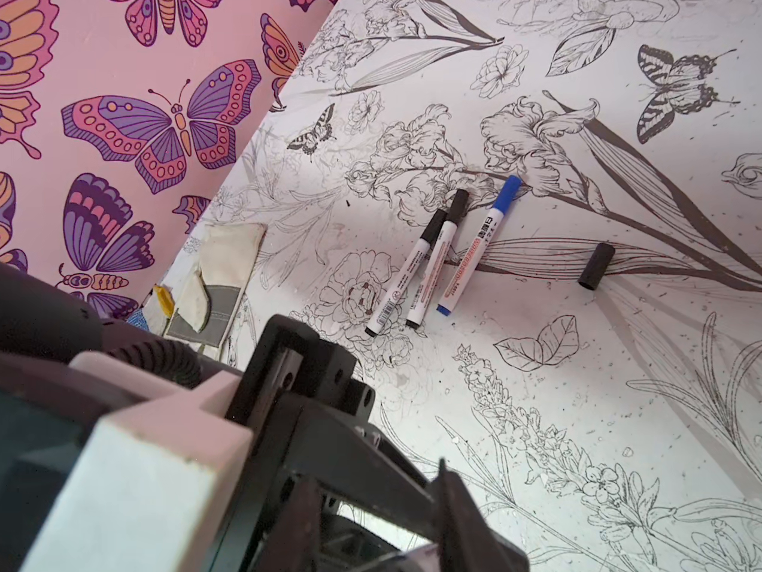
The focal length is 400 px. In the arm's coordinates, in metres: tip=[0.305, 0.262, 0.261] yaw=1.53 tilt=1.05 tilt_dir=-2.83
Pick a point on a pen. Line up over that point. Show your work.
Pen: at (395, 292)
Spot straight below the gripper: (370, 497)
Offset right in the picture: about -0.109 m, ignoring height (the point only appears right of the landing spot because of the viewpoint)
Offset up in the picture: about 0.166 m
Picture right, in the arm's axes = (cos(yaw), sin(yaw)) = (cos(1.53), sin(1.53)) = (0.041, 0.999)
Picture up, in the arm's axes = (-sin(yaw), cos(yaw)) = (-0.999, 0.041)
Move = offset right * picture right + offset up * picture up = -0.109 * (0.041, 0.999) + 0.166 * (-0.999, 0.041) = (-0.170, -0.102) m
New position = tip + move = (0.305, 0.262) + (-0.170, -0.102) = (0.135, 0.160) m
Length of the move = sqrt((-0.170)^2 + (-0.102)^2) = 0.198 m
Lined up already (within 0.02 m)? 0.198 >= 0.02, so no
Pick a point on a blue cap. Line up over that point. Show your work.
Blue cap: at (511, 187)
Spot straight below the gripper: (370, 497)
Offset right in the picture: about 0.014 m
Offset up in the picture: about 0.236 m
Picture right, in the arm's axes = (cos(yaw), sin(yaw)) = (cos(1.53), sin(1.53)) = (0.041, 0.999)
Picture up, in the arm's axes = (-sin(yaw), cos(yaw)) = (-0.999, 0.041)
Move = offset right * picture right + offset up * picture up = 0.014 * (0.041, 0.999) + 0.236 * (-0.999, 0.041) = (-0.235, 0.024) m
New position = tip + move = (0.305, 0.262) + (-0.235, 0.024) = (0.070, 0.286) m
Length of the move = sqrt((-0.235)^2 + 0.024^2) = 0.236 m
Lined up already (within 0.02 m)? 0.236 >= 0.02, so no
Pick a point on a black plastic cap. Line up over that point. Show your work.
Black plastic cap: at (603, 254)
Spot straight below the gripper: (370, 497)
Offset right in the picture: about 0.071 m
Offset up in the picture: about 0.155 m
Picture right, in the arm's axes = (cos(yaw), sin(yaw)) = (cos(1.53), sin(1.53)) = (0.041, 0.999)
Picture up, in the arm's axes = (-sin(yaw), cos(yaw)) = (-0.999, 0.041)
Move = offset right * picture right + offset up * picture up = 0.071 * (0.041, 0.999) + 0.155 * (-0.999, 0.041) = (-0.152, 0.077) m
New position = tip + move = (0.305, 0.262) + (-0.152, 0.077) = (0.153, 0.339) m
Length of the move = sqrt((-0.152)^2 + 0.077^2) = 0.170 m
Lined up already (within 0.02 m)? 0.170 >= 0.02, so no
